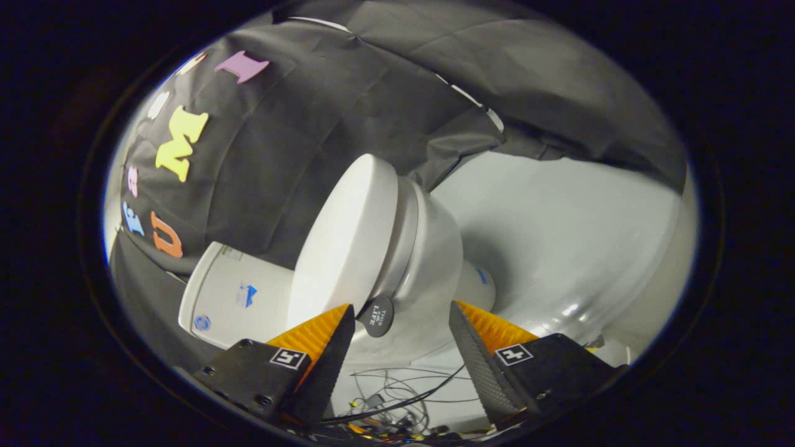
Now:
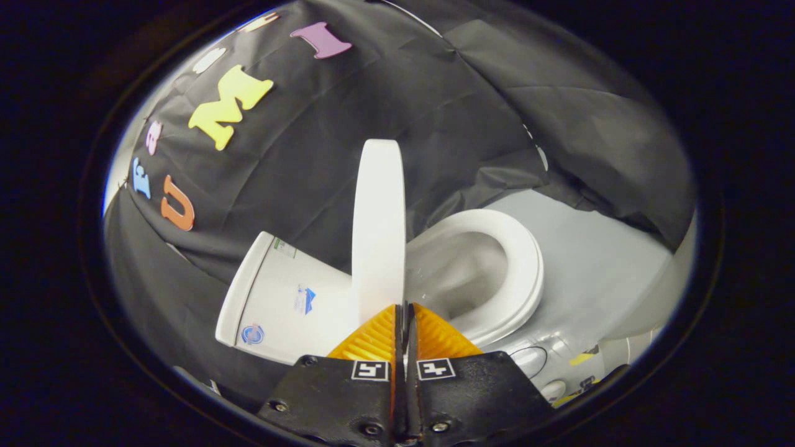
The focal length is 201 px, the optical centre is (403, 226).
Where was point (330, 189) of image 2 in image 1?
[282, 195]
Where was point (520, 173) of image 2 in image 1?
[471, 137]
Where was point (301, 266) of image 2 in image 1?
[245, 266]
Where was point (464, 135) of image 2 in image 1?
[397, 112]
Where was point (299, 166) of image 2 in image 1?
[249, 180]
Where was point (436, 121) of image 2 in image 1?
[365, 106]
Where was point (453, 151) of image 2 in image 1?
[392, 131]
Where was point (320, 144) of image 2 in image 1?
[262, 156]
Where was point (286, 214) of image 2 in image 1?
[252, 226]
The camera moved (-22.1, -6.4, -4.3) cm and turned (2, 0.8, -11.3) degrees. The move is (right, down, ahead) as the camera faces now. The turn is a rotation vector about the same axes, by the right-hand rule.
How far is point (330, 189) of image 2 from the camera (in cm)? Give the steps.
Same point in image 1: (282, 195)
Lens distortion: too large to triangulate
Depth by eye ≈ 88.6 cm
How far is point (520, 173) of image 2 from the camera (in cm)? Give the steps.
Same point in image 1: (471, 137)
Lens distortion: too large to triangulate
Depth by eye ≈ 87.3 cm
